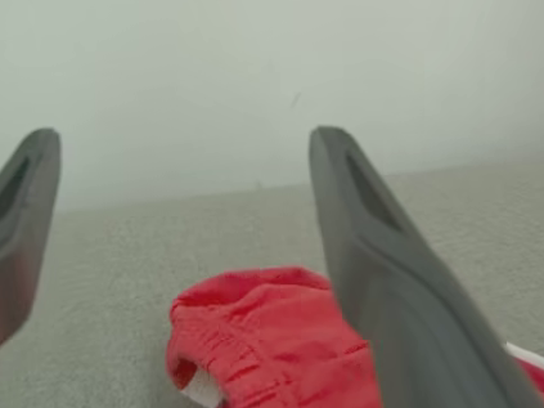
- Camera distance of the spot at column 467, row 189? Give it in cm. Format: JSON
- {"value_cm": 50.1}
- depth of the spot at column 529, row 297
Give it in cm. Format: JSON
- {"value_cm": 38.0}
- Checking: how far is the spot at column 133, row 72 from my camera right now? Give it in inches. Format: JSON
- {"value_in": 20.3}
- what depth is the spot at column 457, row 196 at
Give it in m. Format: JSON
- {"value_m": 0.490}
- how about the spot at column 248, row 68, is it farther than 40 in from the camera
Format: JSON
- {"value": false}
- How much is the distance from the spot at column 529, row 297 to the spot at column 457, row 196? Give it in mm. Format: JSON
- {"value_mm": 123}
